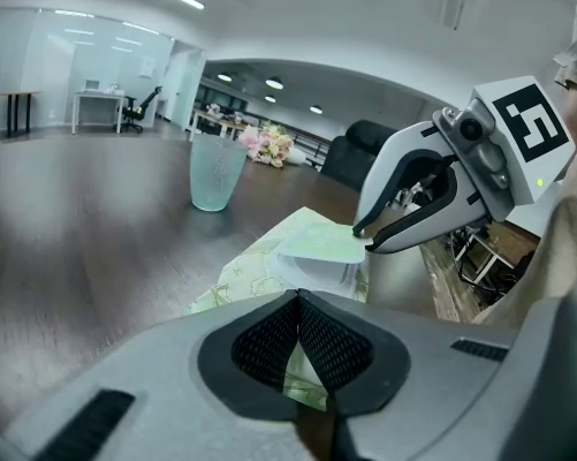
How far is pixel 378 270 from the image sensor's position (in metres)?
0.274

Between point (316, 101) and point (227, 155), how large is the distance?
4615mm

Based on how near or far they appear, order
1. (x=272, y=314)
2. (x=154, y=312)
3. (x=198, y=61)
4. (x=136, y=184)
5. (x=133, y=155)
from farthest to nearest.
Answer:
(x=198, y=61) → (x=133, y=155) → (x=136, y=184) → (x=154, y=312) → (x=272, y=314)

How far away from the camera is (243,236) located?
0.223 meters

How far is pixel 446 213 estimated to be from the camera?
102 millimetres

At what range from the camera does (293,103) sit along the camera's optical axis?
381.1cm

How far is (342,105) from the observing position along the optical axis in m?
3.386

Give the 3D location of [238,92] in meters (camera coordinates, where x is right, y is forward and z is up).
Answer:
(-1.459, 3.973, 3.905)

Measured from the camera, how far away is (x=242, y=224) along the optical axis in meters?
0.245

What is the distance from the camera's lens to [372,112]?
3.229 m

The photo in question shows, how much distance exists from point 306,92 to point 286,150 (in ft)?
14.036

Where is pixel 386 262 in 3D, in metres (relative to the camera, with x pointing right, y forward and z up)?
(0.184, 0.307, -0.064)

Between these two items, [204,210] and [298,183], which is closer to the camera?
[204,210]

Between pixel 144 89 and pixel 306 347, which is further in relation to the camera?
pixel 144 89

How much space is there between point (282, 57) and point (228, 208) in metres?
3.639

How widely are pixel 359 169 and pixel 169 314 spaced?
1030mm

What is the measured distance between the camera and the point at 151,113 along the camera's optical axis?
302.5cm

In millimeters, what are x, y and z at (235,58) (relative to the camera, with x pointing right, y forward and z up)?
(-1214, 2663, 3757)

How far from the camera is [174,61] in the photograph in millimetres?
2960

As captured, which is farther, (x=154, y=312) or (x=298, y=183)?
(x=298, y=183)

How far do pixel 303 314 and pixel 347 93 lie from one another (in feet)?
15.284

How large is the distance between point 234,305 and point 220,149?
0.181 meters

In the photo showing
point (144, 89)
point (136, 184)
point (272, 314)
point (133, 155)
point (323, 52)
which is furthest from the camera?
point (144, 89)
